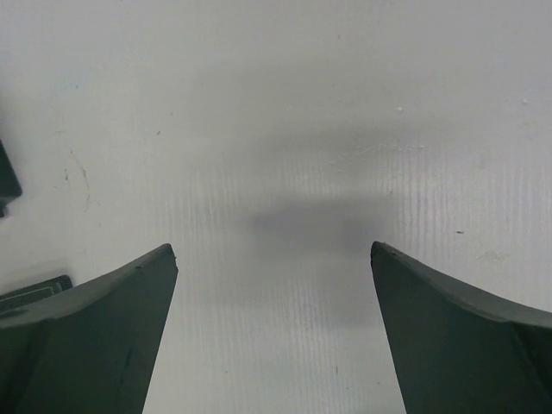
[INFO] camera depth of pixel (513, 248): 206 mm
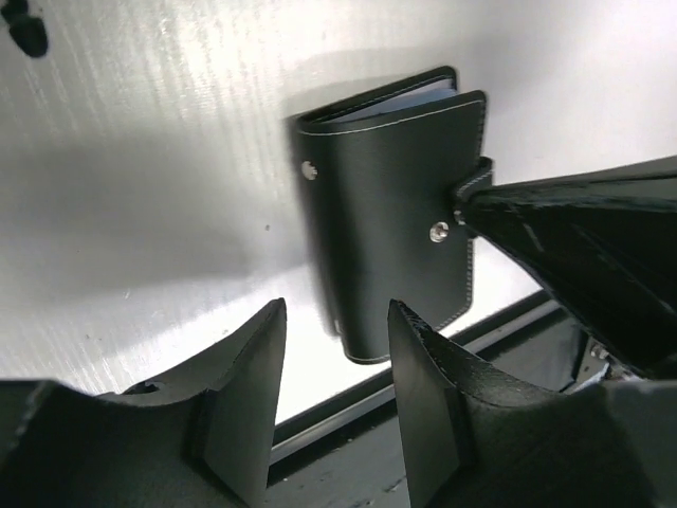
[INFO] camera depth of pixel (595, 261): 129 mm
